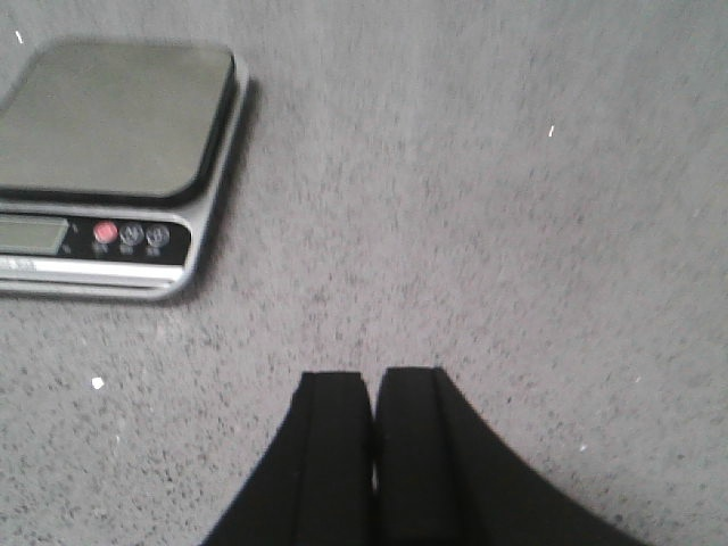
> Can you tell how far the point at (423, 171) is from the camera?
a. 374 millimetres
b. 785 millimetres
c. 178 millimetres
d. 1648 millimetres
a.
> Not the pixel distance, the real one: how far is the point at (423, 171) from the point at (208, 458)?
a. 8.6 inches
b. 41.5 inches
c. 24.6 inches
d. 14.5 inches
a.
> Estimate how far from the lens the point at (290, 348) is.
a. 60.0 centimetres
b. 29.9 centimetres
b.
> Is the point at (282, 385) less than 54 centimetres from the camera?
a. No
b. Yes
b.
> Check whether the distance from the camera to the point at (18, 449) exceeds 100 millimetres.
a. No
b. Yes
b.
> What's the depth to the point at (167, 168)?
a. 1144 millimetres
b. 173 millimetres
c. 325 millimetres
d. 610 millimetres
c.
